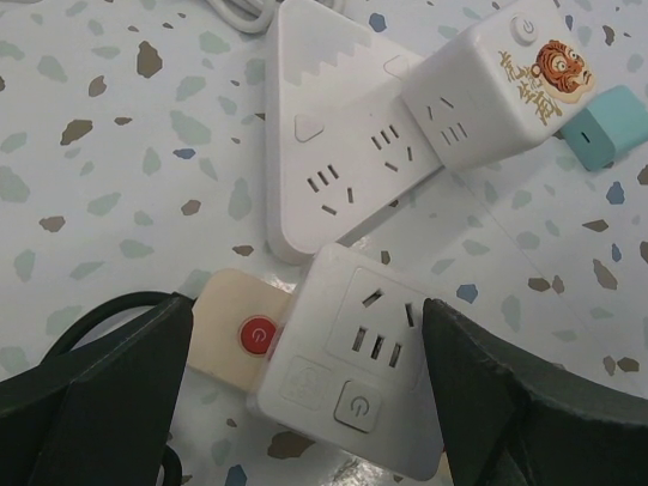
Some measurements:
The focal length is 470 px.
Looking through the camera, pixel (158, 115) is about 0.257 m away.
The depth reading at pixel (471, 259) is 0.265 m.
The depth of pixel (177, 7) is 0.281 m.
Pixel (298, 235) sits 0.216 m from the camera.
